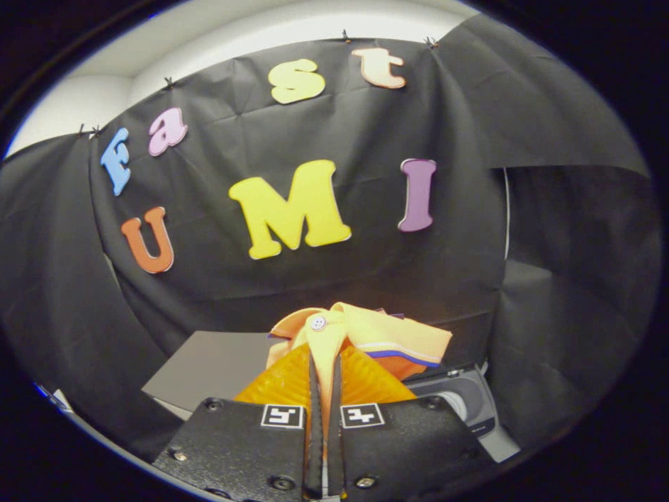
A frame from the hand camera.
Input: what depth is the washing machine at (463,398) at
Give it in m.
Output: ~0.422 m
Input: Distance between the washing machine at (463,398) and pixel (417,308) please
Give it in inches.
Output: ~18.3 in
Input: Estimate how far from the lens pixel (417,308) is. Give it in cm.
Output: ~83.1 cm
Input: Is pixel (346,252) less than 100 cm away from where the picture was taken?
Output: Yes
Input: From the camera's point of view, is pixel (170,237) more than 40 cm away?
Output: Yes
